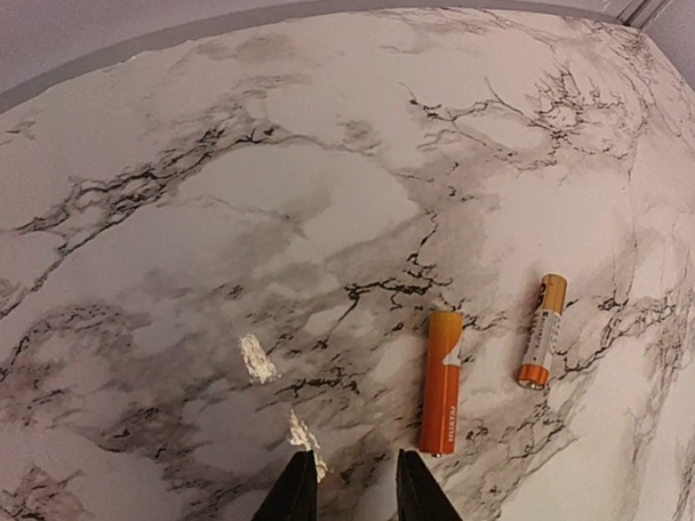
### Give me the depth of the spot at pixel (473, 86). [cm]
17.4 centimeters.

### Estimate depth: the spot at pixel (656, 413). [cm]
The spot at pixel (656, 413) sits about 12.9 centimeters away.

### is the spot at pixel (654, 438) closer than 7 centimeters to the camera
no

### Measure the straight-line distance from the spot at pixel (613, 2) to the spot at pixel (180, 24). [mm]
approx 498 millimeters

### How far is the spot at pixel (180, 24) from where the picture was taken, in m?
Roughly 0.157 meters.

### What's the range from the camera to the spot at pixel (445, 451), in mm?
It's 98 millimeters away.

